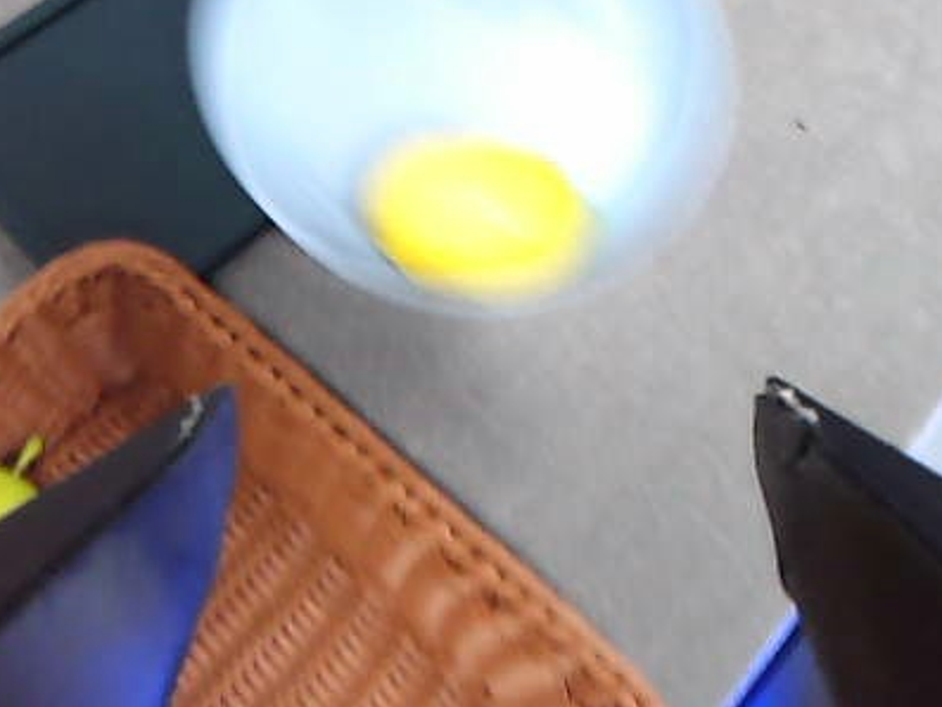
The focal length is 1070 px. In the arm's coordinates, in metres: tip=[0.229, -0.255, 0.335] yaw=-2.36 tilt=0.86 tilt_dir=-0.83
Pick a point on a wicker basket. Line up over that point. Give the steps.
Wicker basket: pixel (373, 632)
Where the gripper would land: (465, 665)
Offset right in the picture: about -0.036 m
Offset up in the picture: about 0.013 m
Picture right, in the arm's axes = (cos(yaw), sin(yaw)) = (cos(-2.36), sin(-2.36)) = (-0.710, -0.704)
Picture up, in the arm's axes = (-sin(yaw), cos(yaw)) = (0.704, -0.710)
Move = offset right * picture right + offset up * picture up = -0.036 * (-0.710, -0.704) + 0.013 * (0.704, -0.710) = (0.035, 0.016) m
Goal = tip + move = (0.229, -0.255) + (0.035, 0.016) = (0.264, -0.239) m
Distance to move = sqrt(0.035^2 + 0.016^2) = 0.038 m
Lined up before the move (within 0.02 m)? 0.038 >= 0.02, so no
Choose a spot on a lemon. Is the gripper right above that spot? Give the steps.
Lemon: pixel (473, 217)
Where the gripper would land: (465, 665)
Offset right in the picture: about -0.001 m
Offset up in the picture: about 0.111 m
Picture right, in the arm's axes = (cos(yaw), sin(yaw)) = (cos(-2.36), sin(-2.36)) = (-0.710, -0.704)
Picture up, in the arm's axes = (-sin(yaw), cos(yaw)) = (0.704, -0.710)
Move = offset right * picture right + offset up * picture up = -0.001 * (-0.710, -0.704) + 0.111 * (0.704, -0.710) = (0.079, -0.078) m
Goal = tip + move = (0.229, -0.255) + (0.079, -0.078) = (0.308, -0.333) m
Distance to move = sqrt(0.079^2 + (-0.078)^2) = 0.111 m
Lined up (within 0.02 m)? 0.111 >= 0.02, so no
